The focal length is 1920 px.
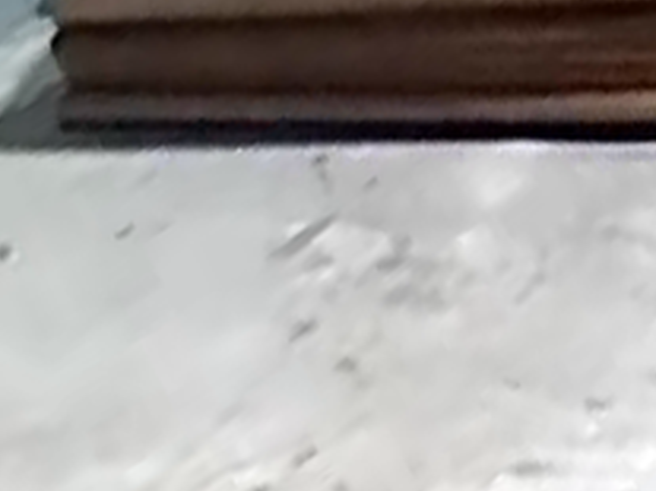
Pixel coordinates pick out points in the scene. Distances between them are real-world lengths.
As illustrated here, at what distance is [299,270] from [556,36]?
0.246m

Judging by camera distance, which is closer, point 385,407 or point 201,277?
point 385,407

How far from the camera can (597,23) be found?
47.72 inches

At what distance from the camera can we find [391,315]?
1044mm

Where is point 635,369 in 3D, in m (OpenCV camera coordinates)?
(0.153, 0.062, 0.959)

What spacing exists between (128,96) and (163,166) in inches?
2.02

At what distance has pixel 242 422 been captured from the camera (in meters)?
0.930

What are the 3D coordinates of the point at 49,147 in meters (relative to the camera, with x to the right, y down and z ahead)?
(-0.185, -0.065, 1.278)

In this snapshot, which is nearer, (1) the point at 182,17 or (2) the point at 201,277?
(2) the point at 201,277

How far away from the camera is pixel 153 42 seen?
1.202 meters

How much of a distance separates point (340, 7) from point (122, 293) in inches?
9.52

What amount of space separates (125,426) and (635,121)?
1.402 feet

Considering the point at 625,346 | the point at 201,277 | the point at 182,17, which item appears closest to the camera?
the point at 625,346

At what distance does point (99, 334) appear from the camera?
1.038 meters

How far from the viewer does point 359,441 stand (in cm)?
91.1

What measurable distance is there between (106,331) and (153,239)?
11.5cm

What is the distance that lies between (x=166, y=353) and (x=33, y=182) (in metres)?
0.263

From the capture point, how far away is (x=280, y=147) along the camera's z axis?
3.924 ft

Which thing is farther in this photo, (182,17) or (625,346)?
(182,17)

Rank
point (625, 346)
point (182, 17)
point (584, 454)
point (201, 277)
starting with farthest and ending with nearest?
1. point (182, 17)
2. point (201, 277)
3. point (625, 346)
4. point (584, 454)

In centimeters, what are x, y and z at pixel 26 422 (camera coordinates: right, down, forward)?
(-15.2, 8.9, 97.1)

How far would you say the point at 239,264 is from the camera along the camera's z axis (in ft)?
3.600

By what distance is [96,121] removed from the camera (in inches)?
48.86
